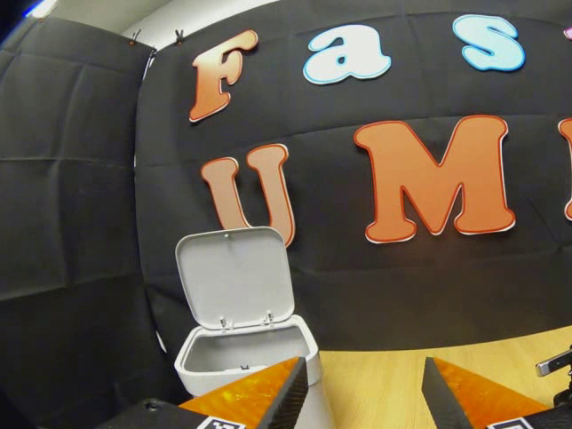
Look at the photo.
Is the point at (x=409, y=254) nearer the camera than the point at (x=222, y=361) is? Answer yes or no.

No.

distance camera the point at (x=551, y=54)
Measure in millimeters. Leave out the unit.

391

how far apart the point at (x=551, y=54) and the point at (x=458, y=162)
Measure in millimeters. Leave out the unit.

501

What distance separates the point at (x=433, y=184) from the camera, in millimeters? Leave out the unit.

594

